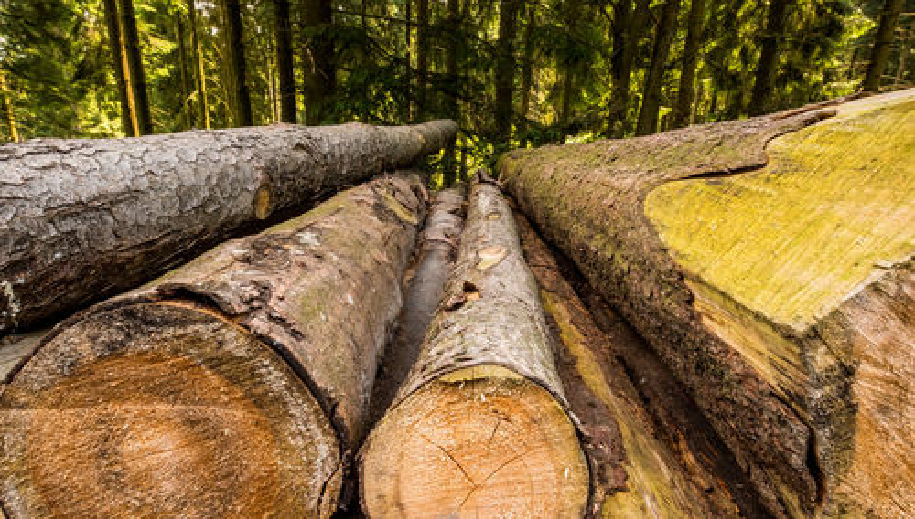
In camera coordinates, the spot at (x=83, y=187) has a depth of seven hundred fourteen millimetres.
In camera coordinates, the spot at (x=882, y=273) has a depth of five hundred fifty-three millimetres.
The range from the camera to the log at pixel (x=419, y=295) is one thousand one hundred forty-one millimetres.
